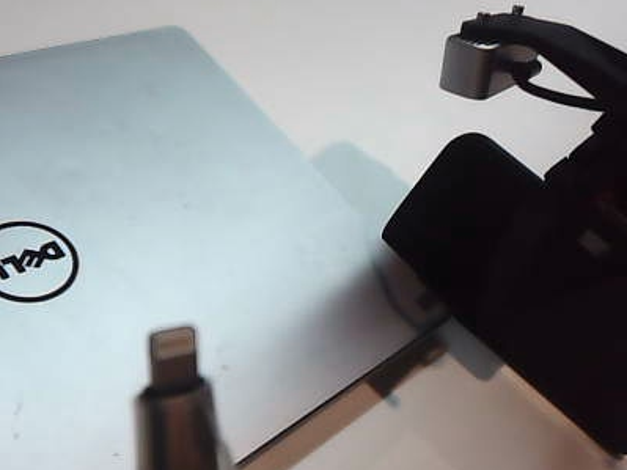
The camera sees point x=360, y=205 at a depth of 40.4 cm.
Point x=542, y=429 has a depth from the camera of 34.5 cm.
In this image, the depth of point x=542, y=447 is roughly 33.9 cm.
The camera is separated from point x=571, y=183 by 28.7 cm.
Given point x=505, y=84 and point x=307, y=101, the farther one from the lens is point x=307, y=101.
